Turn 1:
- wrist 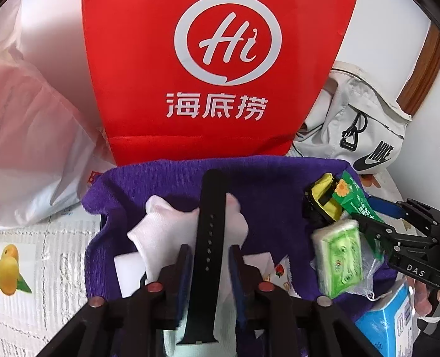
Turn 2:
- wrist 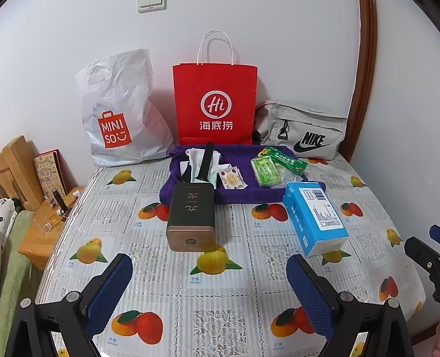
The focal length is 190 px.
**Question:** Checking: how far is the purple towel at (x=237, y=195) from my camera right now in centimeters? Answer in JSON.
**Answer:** {"answer_cm": 41.1}

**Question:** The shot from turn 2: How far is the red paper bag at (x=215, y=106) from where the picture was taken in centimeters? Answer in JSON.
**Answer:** {"answer_cm": 51.8}

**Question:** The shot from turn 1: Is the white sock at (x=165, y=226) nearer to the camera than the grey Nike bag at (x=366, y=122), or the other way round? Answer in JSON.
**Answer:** {"answer": "white sock"}

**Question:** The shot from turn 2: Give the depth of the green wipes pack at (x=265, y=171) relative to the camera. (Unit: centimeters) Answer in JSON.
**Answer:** {"answer_cm": 46.2}

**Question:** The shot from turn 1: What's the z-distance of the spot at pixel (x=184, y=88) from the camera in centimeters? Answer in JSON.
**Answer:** {"answer_cm": 15.1}

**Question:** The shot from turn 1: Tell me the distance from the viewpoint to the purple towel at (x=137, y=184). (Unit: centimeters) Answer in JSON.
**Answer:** {"answer_cm": 17.6}

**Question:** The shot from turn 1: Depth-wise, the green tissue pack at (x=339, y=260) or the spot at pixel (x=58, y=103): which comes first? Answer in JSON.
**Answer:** {"answer": "spot at pixel (x=58, y=103)"}

